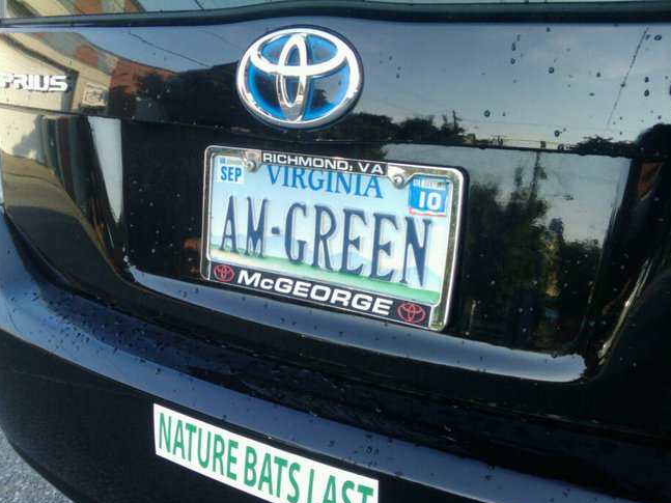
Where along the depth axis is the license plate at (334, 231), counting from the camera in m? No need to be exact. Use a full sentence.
Judging by eye, the license plate at (334, 231) is 1.3 m from the camera.

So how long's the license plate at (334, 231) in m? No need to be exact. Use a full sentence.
A ruler laid along the license plate at (334, 231) would read about 0.3 m.

